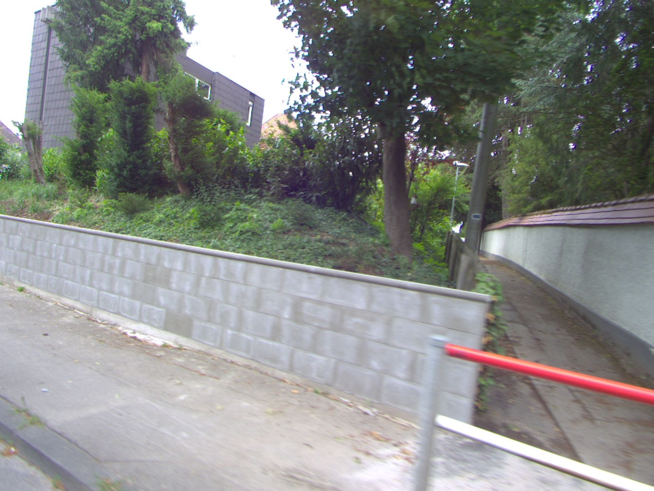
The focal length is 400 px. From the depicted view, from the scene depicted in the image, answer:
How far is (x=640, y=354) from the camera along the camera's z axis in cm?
522

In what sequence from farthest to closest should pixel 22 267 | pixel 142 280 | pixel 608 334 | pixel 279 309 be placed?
1. pixel 22 267
2. pixel 608 334
3. pixel 142 280
4. pixel 279 309

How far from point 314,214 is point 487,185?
11.0 feet

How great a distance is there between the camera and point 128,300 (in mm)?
5436

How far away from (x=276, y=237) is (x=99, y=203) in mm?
5489

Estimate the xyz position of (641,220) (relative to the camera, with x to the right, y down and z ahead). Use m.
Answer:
(4.17, -0.32, 5.50)

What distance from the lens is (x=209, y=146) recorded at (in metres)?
10.5

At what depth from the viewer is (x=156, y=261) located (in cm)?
521

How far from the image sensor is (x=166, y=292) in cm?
507

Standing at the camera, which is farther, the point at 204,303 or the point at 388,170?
the point at 388,170

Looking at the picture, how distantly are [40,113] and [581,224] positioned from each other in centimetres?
2202

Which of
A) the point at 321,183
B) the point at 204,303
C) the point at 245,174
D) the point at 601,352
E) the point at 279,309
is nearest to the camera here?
the point at 279,309

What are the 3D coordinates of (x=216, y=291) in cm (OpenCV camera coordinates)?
(-129, 52, 467)

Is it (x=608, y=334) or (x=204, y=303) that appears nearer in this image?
(x=204, y=303)

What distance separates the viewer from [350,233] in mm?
7982

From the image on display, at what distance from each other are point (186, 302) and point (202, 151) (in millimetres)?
5265

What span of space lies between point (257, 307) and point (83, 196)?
7887 mm

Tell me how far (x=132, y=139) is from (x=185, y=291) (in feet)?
21.0

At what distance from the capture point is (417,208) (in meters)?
13.2

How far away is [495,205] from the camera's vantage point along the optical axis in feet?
106

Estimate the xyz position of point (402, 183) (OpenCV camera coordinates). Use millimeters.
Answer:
(1412, -1124, 7669)

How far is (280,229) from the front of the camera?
292 inches
